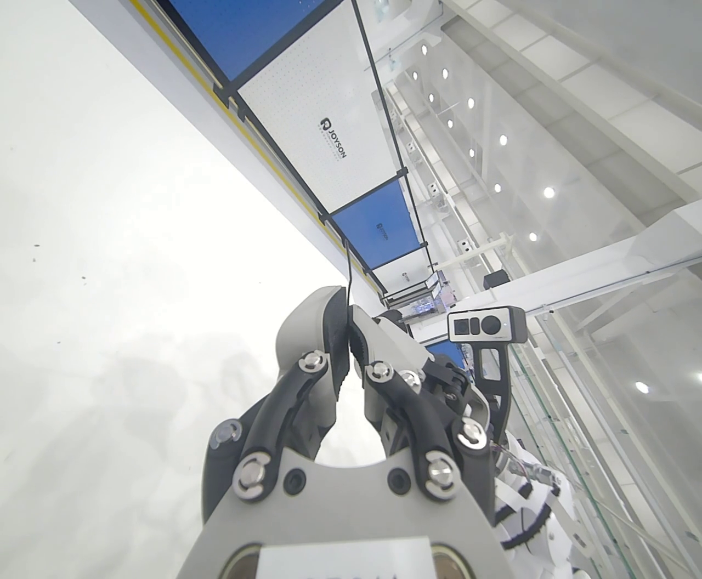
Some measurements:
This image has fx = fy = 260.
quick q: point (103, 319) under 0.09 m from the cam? No.
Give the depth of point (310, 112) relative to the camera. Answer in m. Its depth is about 1.913 m.
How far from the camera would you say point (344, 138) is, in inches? Close to 81.8 in.
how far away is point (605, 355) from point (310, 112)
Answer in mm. Roughly 4957 mm in a straight line.
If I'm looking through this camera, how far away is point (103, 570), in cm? Depth: 12.7 cm.
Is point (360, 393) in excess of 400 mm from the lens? Yes.
